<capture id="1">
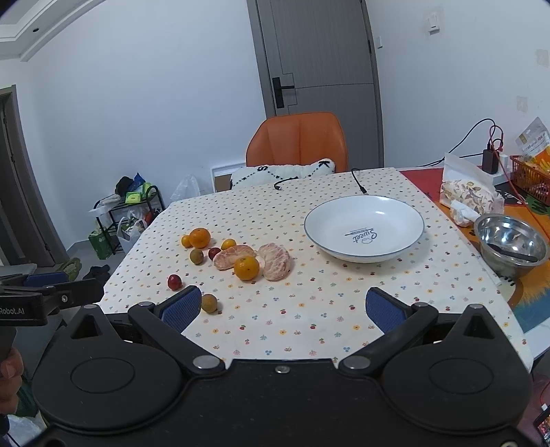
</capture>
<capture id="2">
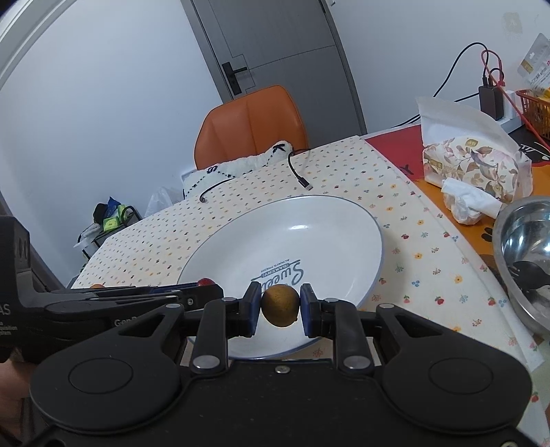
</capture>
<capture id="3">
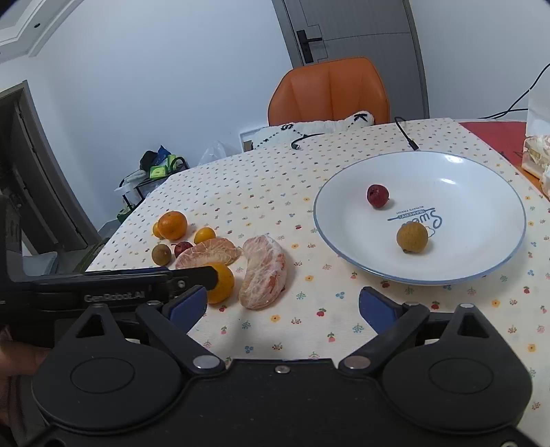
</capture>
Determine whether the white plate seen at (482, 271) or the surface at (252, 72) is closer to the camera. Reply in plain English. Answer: The white plate seen at (482, 271) is nearer the lens.
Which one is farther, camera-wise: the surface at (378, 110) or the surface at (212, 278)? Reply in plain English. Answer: The farther one is the surface at (378, 110).
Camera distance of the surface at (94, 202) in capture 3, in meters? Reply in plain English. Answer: Approximately 2.28 meters.
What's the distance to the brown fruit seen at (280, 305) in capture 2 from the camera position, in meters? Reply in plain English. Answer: Depth: 0.12 meters.
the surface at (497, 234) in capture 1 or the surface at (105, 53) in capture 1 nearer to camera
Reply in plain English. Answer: Closer: the surface at (497, 234) in capture 1
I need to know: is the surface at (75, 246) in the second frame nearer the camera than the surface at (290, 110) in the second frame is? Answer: No
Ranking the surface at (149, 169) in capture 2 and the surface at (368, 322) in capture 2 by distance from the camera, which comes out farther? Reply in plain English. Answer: The more distant is the surface at (149, 169) in capture 2.
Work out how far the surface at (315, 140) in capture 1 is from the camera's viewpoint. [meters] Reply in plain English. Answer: Its depth is about 1.10 meters.
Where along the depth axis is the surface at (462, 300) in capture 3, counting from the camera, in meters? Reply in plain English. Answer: That's 0.16 meters.
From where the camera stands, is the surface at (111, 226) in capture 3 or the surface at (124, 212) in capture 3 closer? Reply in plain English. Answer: The surface at (124, 212) in capture 3 is the nearer one.
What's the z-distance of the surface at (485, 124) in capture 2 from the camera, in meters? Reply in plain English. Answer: It's roughly 0.20 meters from the lens.
